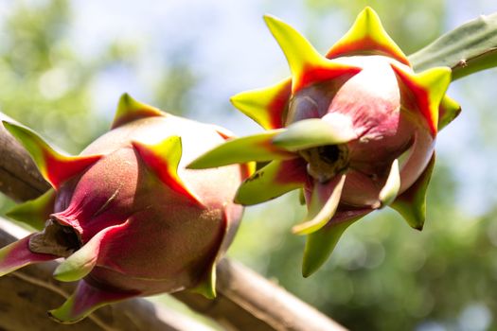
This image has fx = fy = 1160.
The dragon fruit at (342, 132) has a depth from the camera of 54 centimetres.
